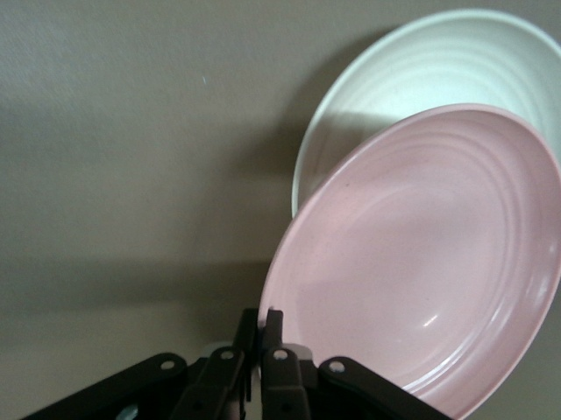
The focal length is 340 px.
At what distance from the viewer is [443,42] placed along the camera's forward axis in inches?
7.03

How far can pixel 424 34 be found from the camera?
0.173m

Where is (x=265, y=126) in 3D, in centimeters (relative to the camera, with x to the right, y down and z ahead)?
(-1.0, -5.0, 19.6)

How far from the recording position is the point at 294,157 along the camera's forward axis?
0.204 meters

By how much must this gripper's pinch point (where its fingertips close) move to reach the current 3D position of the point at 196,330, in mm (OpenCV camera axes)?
(-47, 15, 61)

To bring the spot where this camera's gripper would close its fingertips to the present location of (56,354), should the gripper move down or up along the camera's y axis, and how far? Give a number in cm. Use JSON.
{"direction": "down", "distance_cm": 2.7}

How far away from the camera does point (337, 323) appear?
0.173 meters

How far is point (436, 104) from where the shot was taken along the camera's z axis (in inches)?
7.82

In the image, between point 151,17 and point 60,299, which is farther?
point 60,299

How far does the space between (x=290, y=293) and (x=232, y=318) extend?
0.288 ft

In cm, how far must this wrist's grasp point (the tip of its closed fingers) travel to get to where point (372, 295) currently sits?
6.1

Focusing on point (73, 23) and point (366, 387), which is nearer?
point (366, 387)

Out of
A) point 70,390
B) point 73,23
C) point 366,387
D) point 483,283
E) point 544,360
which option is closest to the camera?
point 366,387

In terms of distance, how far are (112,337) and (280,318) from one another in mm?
131

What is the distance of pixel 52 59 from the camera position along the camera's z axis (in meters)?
0.167

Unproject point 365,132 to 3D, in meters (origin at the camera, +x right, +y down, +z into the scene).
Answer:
(0.047, -0.047, 0.194)

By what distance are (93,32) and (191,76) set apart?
0.164 feet

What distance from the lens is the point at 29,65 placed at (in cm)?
16.6

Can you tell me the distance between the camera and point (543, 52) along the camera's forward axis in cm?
18.8

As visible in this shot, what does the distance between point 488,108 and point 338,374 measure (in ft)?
0.398

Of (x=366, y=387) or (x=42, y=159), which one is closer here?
(x=366, y=387)

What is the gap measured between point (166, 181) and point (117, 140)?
0.109 feet

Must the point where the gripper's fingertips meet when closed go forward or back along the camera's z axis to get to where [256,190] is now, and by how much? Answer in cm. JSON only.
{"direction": "forward", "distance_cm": 4.1}

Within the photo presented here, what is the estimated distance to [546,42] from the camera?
184mm

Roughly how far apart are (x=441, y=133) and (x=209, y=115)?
0.119 metres

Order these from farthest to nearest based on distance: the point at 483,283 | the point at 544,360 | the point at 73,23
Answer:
the point at 544,360, the point at 483,283, the point at 73,23

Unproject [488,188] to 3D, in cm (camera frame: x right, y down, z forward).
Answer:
(10.3, -1.3, 17.0)
